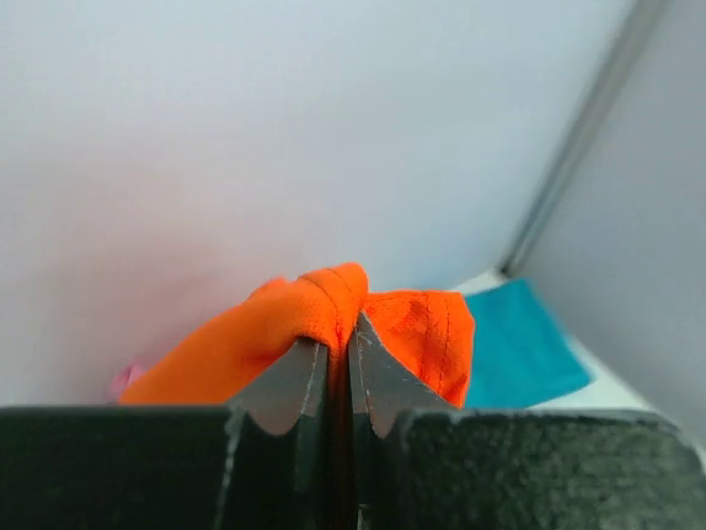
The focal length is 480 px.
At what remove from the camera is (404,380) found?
9.1 cm

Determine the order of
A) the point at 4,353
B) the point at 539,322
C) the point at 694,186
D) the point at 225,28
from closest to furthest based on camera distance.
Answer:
the point at 225,28
the point at 4,353
the point at 694,186
the point at 539,322

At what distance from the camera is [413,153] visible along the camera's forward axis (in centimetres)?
54.2

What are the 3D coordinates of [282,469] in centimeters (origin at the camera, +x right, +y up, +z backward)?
(-0.7, -2.0, -4.8)

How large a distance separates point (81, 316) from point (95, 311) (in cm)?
1.1

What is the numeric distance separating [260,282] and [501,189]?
398mm

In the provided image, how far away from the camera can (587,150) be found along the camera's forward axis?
0.73 m

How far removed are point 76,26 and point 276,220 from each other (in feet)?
0.80

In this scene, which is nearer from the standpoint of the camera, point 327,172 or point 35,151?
point 35,151

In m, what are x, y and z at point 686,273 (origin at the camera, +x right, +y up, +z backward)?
(0.464, -0.012, -0.672)

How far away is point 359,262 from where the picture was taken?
24.52 inches

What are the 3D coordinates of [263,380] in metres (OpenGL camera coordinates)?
(-0.017, -0.022, -0.091)

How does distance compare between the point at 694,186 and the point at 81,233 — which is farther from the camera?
the point at 694,186

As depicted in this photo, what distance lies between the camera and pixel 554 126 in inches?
27.18

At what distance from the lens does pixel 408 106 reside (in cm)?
48.6

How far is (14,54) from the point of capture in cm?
26.3

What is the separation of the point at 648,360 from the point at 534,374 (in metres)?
0.21

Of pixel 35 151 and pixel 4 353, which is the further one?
pixel 4 353

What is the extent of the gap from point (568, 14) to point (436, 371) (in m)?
0.55

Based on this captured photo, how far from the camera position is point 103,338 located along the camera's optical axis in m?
0.45

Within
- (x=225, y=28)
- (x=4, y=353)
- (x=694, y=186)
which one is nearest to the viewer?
(x=225, y=28)

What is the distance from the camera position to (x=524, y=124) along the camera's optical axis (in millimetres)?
641

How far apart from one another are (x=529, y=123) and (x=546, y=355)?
342mm
